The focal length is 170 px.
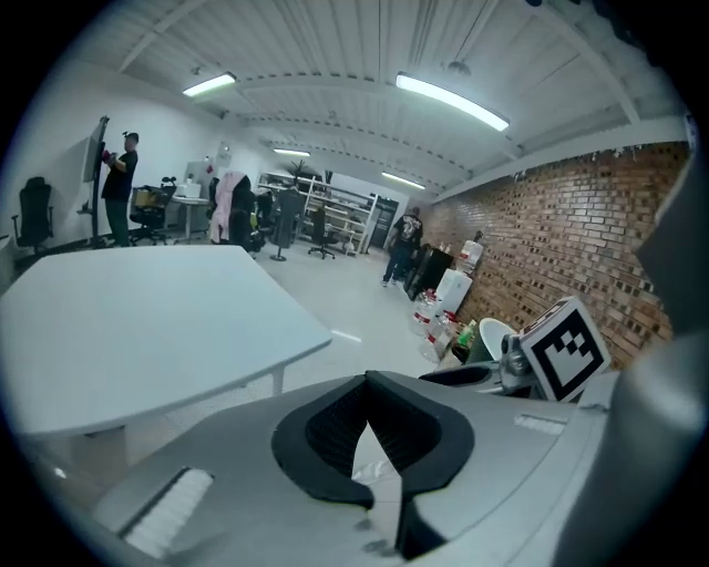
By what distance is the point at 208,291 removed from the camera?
0.295 metres

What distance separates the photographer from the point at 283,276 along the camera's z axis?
2143 mm

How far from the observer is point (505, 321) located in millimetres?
1239

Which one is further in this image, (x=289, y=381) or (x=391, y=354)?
(x=391, y=354)

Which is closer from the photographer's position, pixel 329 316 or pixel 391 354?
pixel 391 354

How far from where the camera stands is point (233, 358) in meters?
0.197

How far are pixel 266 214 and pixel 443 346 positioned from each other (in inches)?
160.07

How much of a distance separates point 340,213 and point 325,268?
1.940m

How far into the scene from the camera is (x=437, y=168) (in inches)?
116.46

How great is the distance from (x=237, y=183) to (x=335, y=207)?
325.7cm

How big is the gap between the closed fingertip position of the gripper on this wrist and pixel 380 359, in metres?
1.303

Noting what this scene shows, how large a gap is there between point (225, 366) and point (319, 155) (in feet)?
16.529

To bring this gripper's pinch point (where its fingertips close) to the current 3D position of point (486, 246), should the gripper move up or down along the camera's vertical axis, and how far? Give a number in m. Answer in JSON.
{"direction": "up", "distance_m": 0.558}

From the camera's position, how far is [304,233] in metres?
4.664

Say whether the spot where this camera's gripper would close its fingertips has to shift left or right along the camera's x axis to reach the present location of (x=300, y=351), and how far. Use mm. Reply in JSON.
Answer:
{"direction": "left", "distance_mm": 103}

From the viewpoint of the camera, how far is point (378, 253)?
16.201 feet

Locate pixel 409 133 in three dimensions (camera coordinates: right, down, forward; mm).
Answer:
(878, -2612, 2198)

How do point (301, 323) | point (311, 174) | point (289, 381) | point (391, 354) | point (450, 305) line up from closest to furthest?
1. point (301, 323)
2. point (289, 381)
3. point (391, 354)
4. point (450, 305)
5. point (311, 174)

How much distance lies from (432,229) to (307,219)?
3.350m

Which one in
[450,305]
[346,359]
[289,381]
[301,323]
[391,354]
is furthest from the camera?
[450,305]

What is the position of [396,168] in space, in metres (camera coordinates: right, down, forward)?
(0.975, -3.001, 3.708)

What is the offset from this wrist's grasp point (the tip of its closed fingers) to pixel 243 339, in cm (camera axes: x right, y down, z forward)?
(-19.4, 3.4, 12.4)

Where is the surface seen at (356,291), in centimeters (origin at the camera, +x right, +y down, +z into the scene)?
(-2.4, 8.5, 243.5)

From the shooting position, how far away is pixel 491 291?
153.9 cm

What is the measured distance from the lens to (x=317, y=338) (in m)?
0.300

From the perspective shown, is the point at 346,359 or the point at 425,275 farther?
the point at 425,275

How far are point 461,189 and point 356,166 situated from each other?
2.648 m
